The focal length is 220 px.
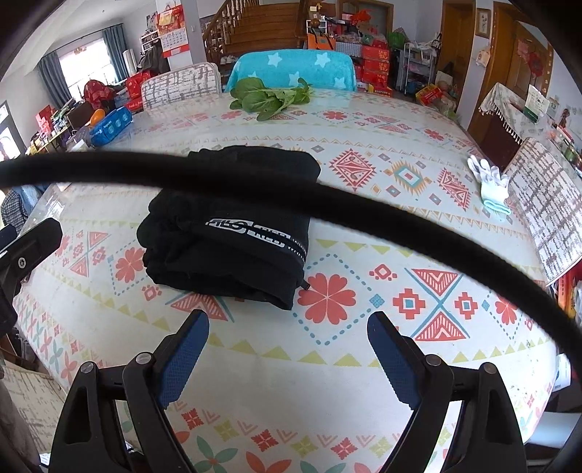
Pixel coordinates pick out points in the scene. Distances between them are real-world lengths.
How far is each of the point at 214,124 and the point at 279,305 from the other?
44.9cm

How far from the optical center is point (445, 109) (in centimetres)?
197.9

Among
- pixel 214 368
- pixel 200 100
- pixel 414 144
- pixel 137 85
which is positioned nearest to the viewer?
pixel 214 368

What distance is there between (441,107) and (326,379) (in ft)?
11.362

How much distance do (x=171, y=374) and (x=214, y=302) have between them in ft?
0.482

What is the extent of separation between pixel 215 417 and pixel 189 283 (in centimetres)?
13.2

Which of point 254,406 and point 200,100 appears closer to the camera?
point 254,406

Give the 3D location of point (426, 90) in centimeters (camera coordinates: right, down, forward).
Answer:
(200.4, -230.5, 210.8)

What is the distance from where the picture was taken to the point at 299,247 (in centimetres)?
17.9

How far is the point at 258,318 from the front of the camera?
0.200 meters

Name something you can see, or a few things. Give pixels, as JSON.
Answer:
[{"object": "black cable", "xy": [327, 204]}]

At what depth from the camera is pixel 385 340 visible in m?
0.089

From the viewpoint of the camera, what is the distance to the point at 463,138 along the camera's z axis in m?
0.404

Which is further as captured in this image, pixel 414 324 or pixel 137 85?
pixel 137 85

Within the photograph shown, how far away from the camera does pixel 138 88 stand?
5.728 feet

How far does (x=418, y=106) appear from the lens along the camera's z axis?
0.509 meters

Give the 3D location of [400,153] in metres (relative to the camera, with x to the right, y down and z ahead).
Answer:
(0.206, -0.176, 0.341)

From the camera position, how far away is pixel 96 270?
238 millimetres
